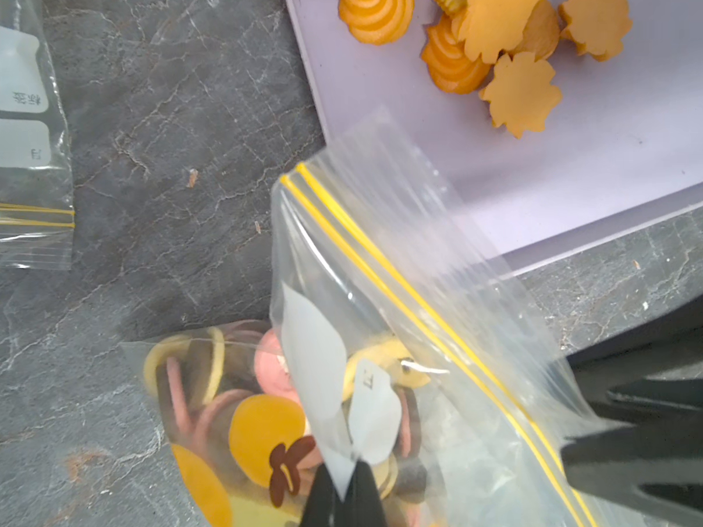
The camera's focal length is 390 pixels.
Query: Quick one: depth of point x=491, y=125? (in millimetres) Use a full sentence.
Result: Looking through the camera, point x=491, y=125 is about 225 millimetres away.
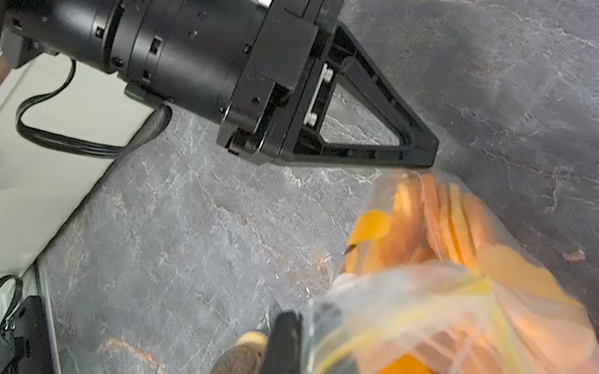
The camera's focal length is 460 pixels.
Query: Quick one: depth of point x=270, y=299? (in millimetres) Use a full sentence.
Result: Looking through the camera, point x=270, y=299 is about 322 millimetres away.
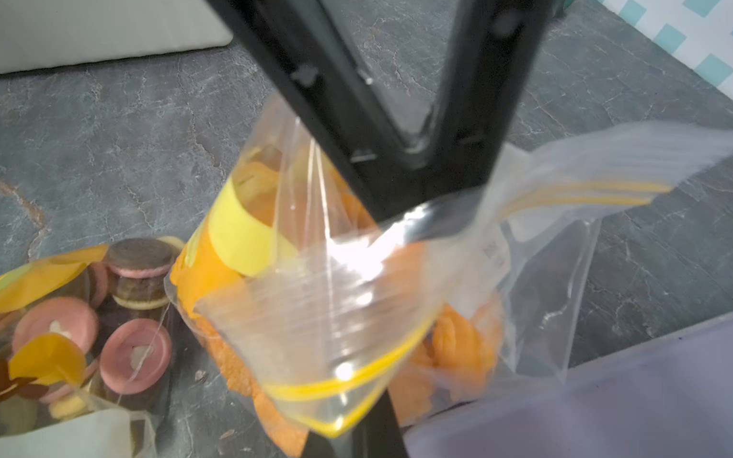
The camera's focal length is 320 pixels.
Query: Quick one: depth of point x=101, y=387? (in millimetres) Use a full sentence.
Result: Looking through the camera, point x=101, y=387 is about 139 millimetres away.
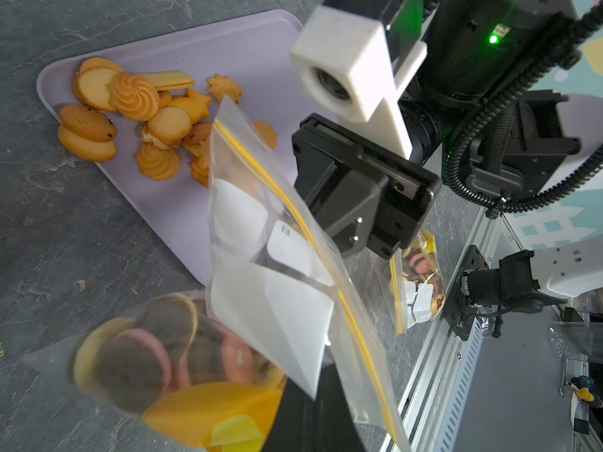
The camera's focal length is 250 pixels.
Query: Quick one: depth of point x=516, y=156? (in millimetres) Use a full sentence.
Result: Looking through the camera, point x=516, y=156 is about 172 millimetres away.
